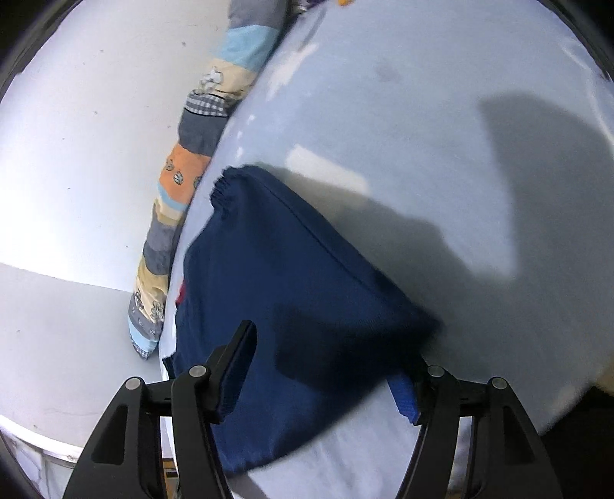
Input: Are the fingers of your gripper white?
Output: No, your gripper's fingers are black.
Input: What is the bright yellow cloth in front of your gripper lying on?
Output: The cloth is navy blue, not yellow, and it lies on a pale grey-blue surface.
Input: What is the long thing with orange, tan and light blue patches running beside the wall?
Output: It looks like a strip of patchwork fabric.
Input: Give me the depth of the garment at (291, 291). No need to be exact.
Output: 0.13 metres
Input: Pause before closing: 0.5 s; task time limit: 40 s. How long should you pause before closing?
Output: 0.5 s
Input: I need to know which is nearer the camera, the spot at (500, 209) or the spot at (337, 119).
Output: the spot at (500, 209)
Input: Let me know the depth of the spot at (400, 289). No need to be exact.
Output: 0.10 metres
